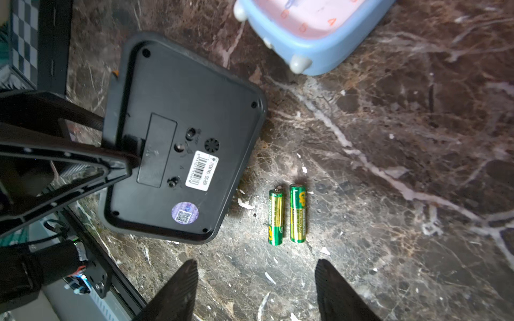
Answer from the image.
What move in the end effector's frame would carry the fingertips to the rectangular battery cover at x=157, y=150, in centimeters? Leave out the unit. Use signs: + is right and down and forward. -7.7, -3.5, 6.8
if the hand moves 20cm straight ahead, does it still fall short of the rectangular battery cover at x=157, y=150 No.
